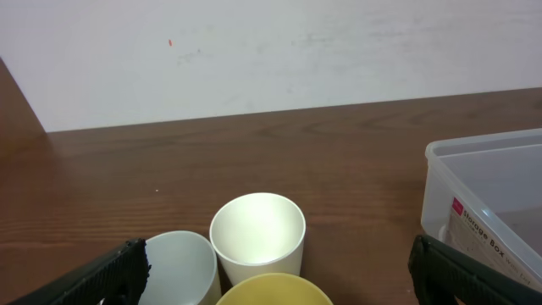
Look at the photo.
Input: Please state the horizontal and vertical adjustment that aligns the gripper's axis with the yellow cup seen at (275, 291). Use cm. Return JSON. Use signs: + is right and up.
Output: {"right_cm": 0, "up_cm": -9}
Input: tcp to the yellow cup seen at (275, 291) along the approach axis, how far
Use cm. Return JSON.
Output: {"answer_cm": 5}
